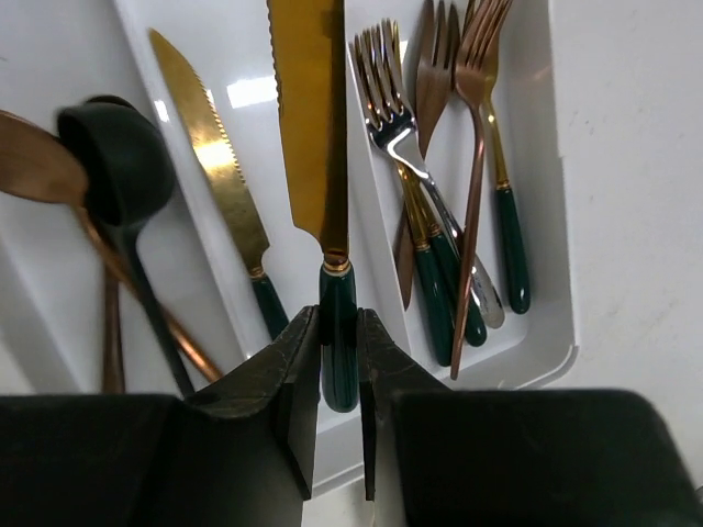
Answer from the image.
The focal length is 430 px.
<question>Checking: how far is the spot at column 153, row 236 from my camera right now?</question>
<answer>Approx. 0.199 metres</answer>
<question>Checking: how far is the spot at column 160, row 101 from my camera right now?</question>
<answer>Approx. 0.183 metres</answer>
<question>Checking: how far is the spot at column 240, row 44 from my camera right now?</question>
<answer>Approx. 0.191 metres</answer>
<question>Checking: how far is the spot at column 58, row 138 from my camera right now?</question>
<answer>Approx. 0.149 metres</answer>
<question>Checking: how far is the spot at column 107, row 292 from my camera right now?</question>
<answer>Approx. 0.194 metres</answer>
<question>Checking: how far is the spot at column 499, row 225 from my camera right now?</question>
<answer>Approx. 0.261 metres</answer>
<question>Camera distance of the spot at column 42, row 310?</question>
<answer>Approx. 0.191 metres</answer>
